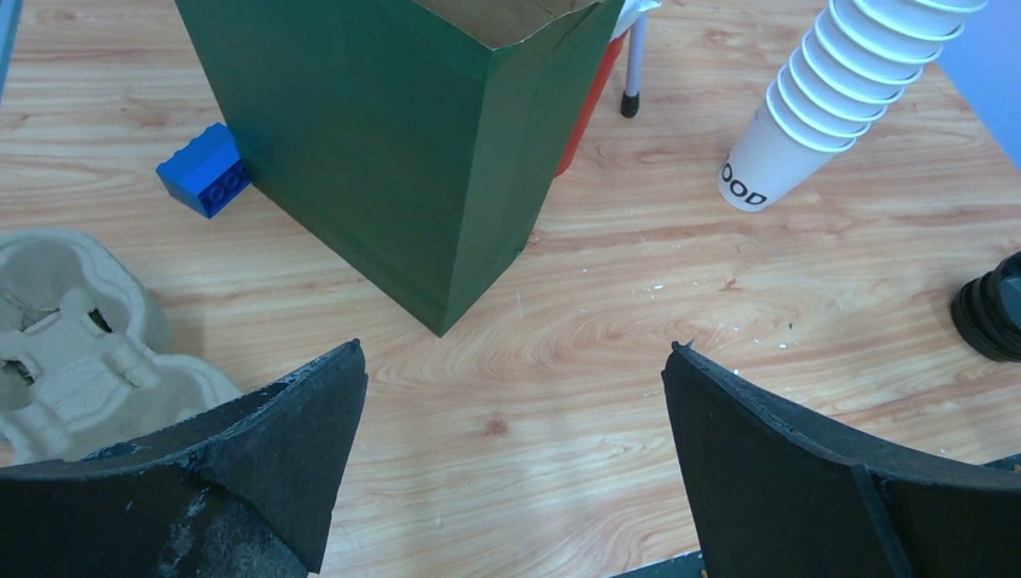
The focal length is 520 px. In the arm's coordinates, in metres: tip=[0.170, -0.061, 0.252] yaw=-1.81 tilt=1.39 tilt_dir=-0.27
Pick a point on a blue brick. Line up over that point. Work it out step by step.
Blue brick: at (205, 169)
Spot straight below the gripper: (447, 484)
Error right in the picture: about -0.203 m
Error up in the picture: about 0.215 m
Picture right, in the arm's axes = (cos(yaw), sin(yaw)) = (cos(-1.81), sin(-1.81)) = (-0.237, -0.972)
Picture up, in the arm's axes = (-sin(yaw), cos(yaw)) = (0.972, -0.237)
Move = error right * picture right + error up * picture up = -0.203 * (-0.237, -0.972) + 0.215 * (0.972, -0.237) = (0.257, 0.146) m
Goal = tip + move = (0.170, -0.061) + (0.257, 0.146) = (0.427, 0.085) m
Length of the move = sqrt(0.257^2 + 0.146^2) = 0.296 m
Already lined up (within 0.02 m)? 0.296 >= 0.02, so no
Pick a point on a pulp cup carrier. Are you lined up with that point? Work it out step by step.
Pulp cup carrier: at (72, 337)
Spot straight below the gripper: (447, 484)
Error right in the picture: about -0.230 m
Error up in the picture: about 0.066 m
Picture right, in the arm's axes = (cos(yaw), sin(yaw)) = (cos(-1.81), sin(-1.81)) = (-0.237, -0.972)
Picture up, in the arm's axes = (-sin(yaw), cos(yaw)) = (0.972, -0.237)
Move = error right * picture right + error up * picture up = -0.230 * (-0.237, -0.972) + 0.066 * (0.972, -0.237) = (0.119, 0.208) m
Goal = tip + move = (0.170, -0.061) + (0.119, 0.208) = (0.289, 0.147) m
Length of the move = sqrt(0.119^2 + 0.208^2) = 0.240 m
Lined up (within 0.02 m)? 0.240 >= 0.02, so no
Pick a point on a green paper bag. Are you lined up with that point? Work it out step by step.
Green paper bag: at (409, 145)
Spot straight below the gripper: (447, 484)
Error right in the picture: about -0.041 m
Error up in the picture: about 0.119 m
Picture right, in the arm's axes = (cos(yaw), sin(yaw)) = (cos(-1.81), sin(-1.81)) = (-0.237, -0.972)
Picture up, in the arm's axes = (-sin(yaw), cos(yaw)) = (0.972, -0.237)
Move = error right * picture right + error up * picture up = -0.041 * (-0.237, -0.972) + 0.119 * (0.972, -0.237) = (0.125, 0.012) m
Goal = tip + move = (0.170, -0.061) + (0.125, 0.012) = (0.295, -0.049) m
Length of the move = sqrt(0.125^2 + 0.012^2) = 0.126 m
Lined up (within 0.02 m)? 0.126 >= 0.02, so no
